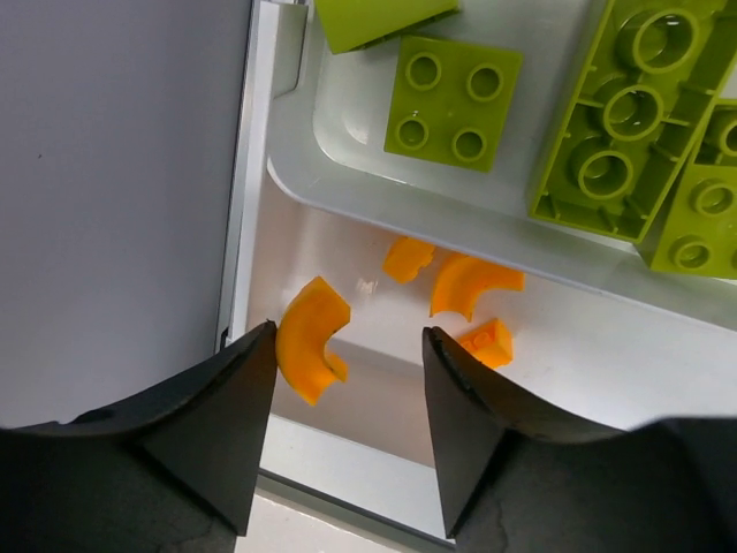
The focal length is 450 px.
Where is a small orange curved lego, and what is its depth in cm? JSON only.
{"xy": [318, 311], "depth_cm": 13.6}
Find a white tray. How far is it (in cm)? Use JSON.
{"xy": [328, 161], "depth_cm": 15.1}
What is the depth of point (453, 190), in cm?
15.0
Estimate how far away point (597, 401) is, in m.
0.181
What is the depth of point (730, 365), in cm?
16.0
